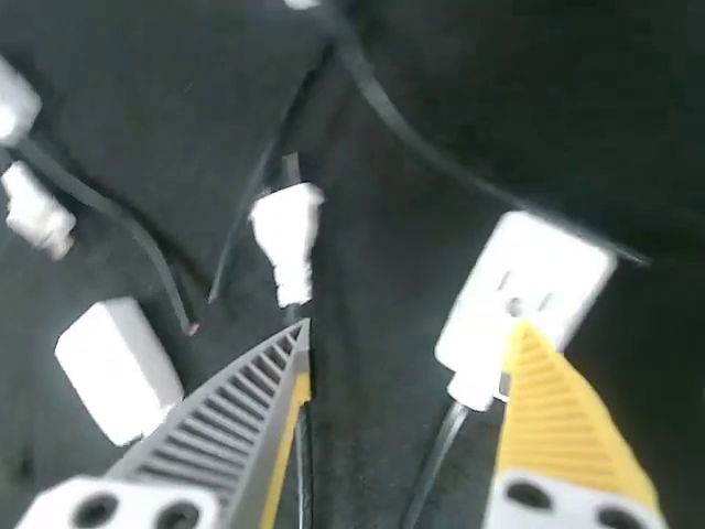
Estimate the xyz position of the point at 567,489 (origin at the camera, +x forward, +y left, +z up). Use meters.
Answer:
(0.073, -0.033, -0.034)

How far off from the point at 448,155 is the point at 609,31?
5.6 centimetres

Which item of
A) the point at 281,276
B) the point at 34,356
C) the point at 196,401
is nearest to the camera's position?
the point at 196,401

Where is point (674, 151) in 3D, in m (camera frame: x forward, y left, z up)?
(0.140, -0.093, 0.030)

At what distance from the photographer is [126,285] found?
0.20m

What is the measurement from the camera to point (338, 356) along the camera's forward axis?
176mm

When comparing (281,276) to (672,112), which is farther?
(281,276)

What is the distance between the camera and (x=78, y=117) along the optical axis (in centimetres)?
20.8

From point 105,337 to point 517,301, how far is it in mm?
148

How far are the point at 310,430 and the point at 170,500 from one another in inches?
4.51

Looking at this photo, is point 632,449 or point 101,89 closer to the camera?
point 632,449

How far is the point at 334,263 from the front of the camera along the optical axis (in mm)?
174

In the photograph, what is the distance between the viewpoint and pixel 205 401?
0.10 metres

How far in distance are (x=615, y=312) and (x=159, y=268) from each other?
0.16m

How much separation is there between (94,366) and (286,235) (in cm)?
8.9

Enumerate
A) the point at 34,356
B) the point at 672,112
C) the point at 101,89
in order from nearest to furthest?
the point at 672,112, the point at 101,89, the point at 34,356

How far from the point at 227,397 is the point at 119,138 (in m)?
0.14

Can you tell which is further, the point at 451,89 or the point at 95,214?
the point at 95,214

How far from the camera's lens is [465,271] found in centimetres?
16.0

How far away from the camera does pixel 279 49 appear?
0.18 m

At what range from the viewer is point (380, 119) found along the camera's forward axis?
0.547 ft

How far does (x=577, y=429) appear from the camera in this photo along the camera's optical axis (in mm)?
90

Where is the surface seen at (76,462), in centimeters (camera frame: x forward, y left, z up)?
(22.0, 11.6, -8.9)
